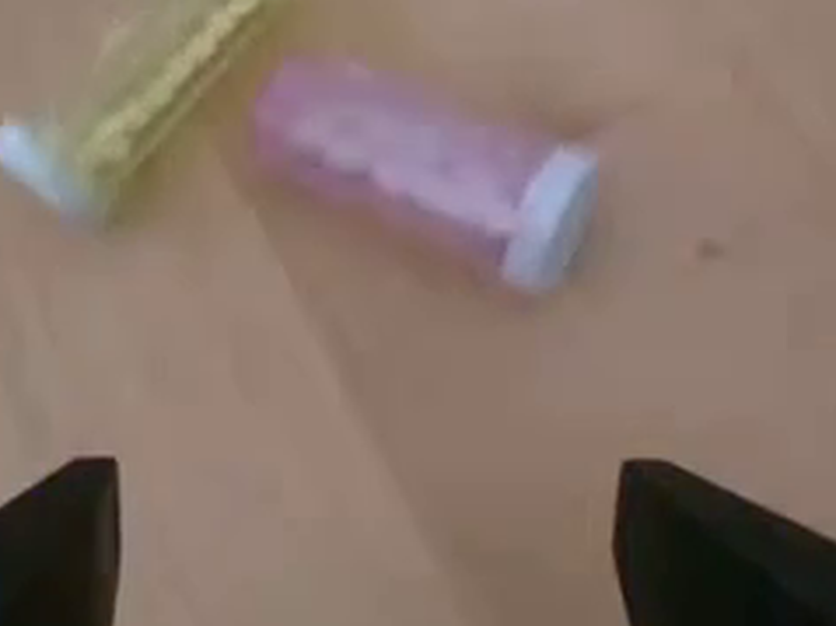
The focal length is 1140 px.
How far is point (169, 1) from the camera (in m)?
0.23
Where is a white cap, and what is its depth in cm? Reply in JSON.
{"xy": [557, 197], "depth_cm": 19.1}
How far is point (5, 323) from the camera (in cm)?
24.2
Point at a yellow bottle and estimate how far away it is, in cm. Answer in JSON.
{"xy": [201, 12], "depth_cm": 23.4}
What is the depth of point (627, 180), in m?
0.21
